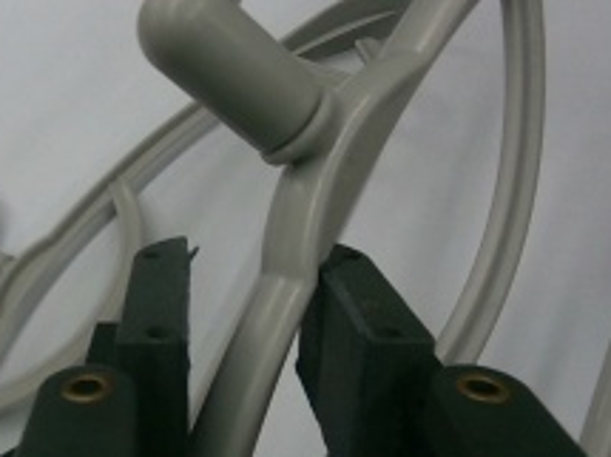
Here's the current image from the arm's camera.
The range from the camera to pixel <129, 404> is 7 cm.
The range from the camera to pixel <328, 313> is 9 cm.
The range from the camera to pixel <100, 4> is 35 cm.
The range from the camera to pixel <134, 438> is 6 cm.
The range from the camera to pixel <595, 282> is 25 cm.
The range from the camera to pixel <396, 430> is 8 cm.
